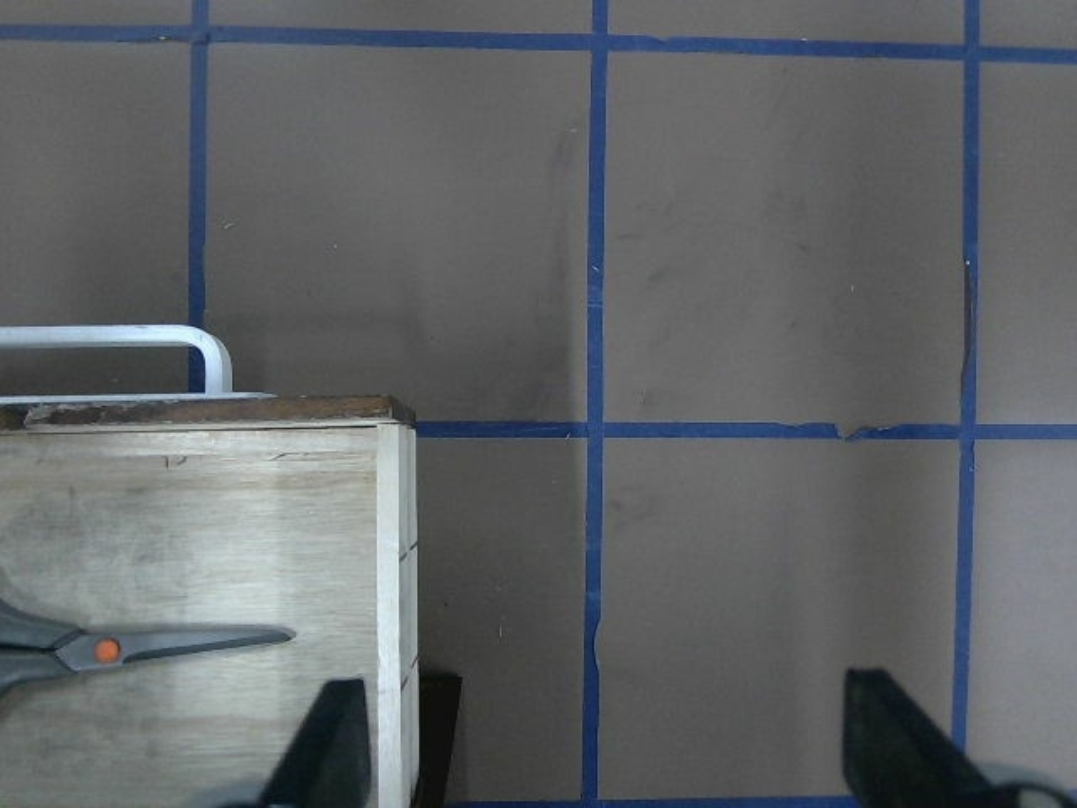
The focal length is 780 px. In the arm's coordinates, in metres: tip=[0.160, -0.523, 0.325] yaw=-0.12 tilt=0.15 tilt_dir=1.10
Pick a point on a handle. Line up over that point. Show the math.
Handle: at (17, 335)
Going straight down, the gripper lands at: (541, 520)
Error right in the picture ≈ -0.224 m
Error up in the picture ≈ 0.100 m
Picture right, in the arm's axes = (cos(yaw), sin(yaw)) = (cos(-0.12), sin(-0.12)) = (0.993, -0.120)
Picture up, in the arm's axes = (-sin(yaw), cos(yaw)) = (0.120, 0.993)
Move = error right · picture right + error up · picture up = -0.224 · (0.993, -0.120) + 0.100 · (0.120, 0.993) = (-0.210, 0.126) m
Goal = tip + move = (0.160, -0.523) + (-0.210, 0.126) = (-0.050, -0.397) m
Length of the move = √((-0.210)² + 0.126²) = 0.245 m
Lined up already (within 0.02 m)? 0.245 ≥ 0.02, so no
